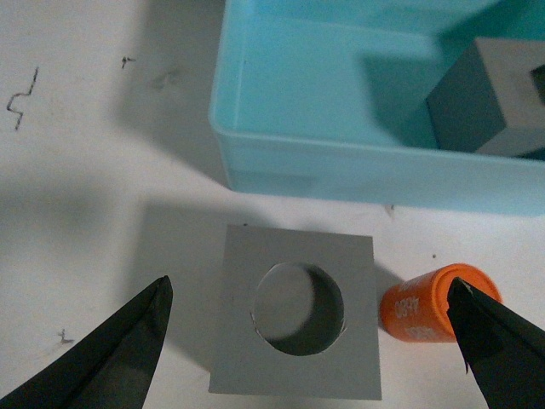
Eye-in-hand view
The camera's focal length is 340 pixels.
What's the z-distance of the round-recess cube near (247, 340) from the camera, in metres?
0.175 m
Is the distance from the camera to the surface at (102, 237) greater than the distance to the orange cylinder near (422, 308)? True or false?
true
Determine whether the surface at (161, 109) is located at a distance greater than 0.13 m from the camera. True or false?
true
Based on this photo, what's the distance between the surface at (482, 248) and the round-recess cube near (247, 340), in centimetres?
23.6 cm
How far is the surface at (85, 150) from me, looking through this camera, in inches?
11.6 in
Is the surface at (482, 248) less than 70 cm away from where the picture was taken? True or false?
true
